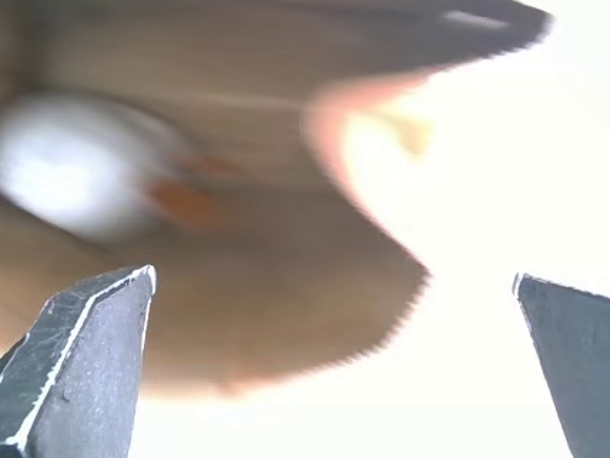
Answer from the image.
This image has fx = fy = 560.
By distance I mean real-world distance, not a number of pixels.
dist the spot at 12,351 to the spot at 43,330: 0.4 cm
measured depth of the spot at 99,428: 7.5 cm
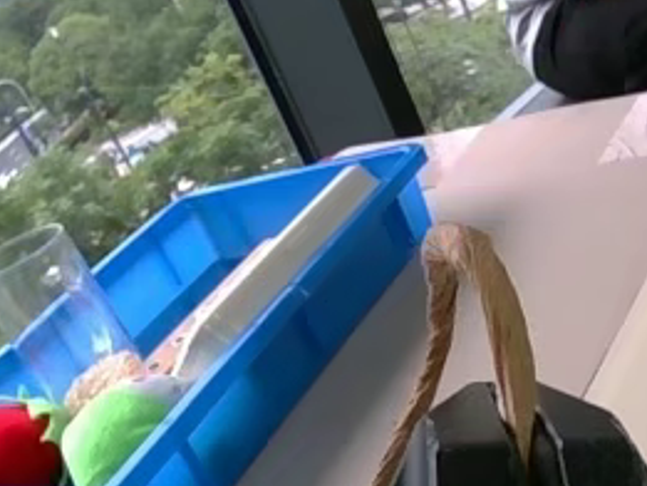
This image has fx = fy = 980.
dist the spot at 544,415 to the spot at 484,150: 70.4 cm
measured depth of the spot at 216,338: 51.5 cm
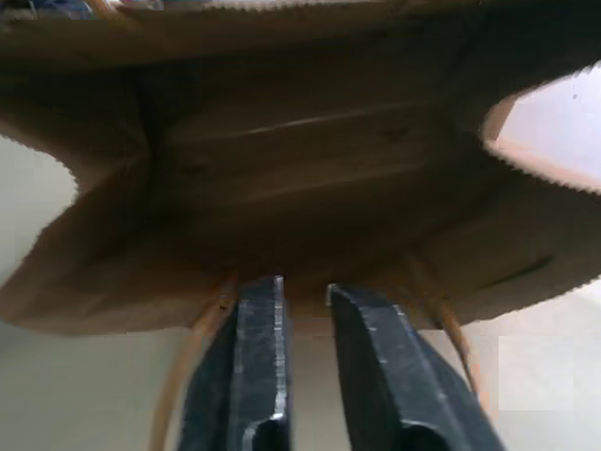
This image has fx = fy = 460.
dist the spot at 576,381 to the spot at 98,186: 15.6 cm
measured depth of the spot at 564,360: 14.0 cm
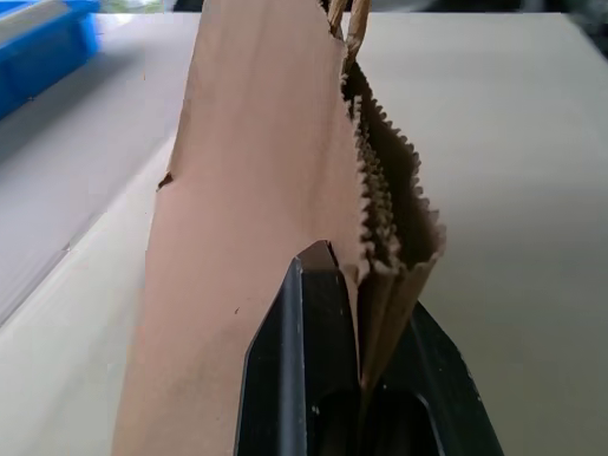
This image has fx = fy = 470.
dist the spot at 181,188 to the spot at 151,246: 3.6 cm
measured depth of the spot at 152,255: 24.0 cm
